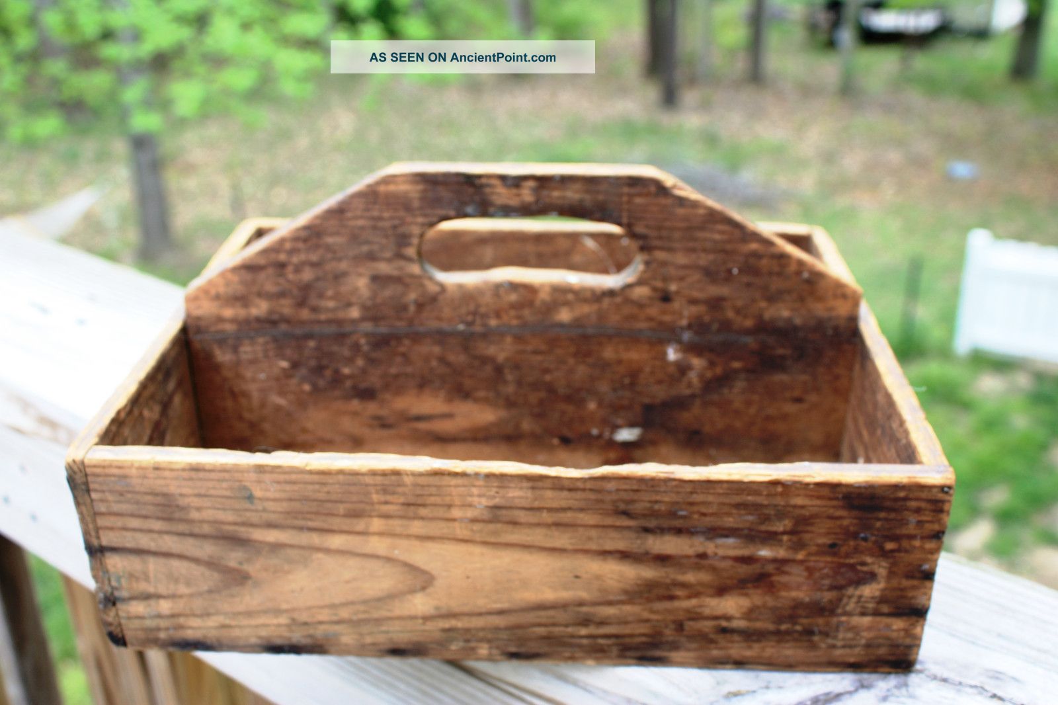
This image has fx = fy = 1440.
What size is the wooden front panel at 518,555 along its longest edge? -> 322 millimetres
What's the z-distance of the wooden front panel at 518,555 from the camera? -> 557 millimetres
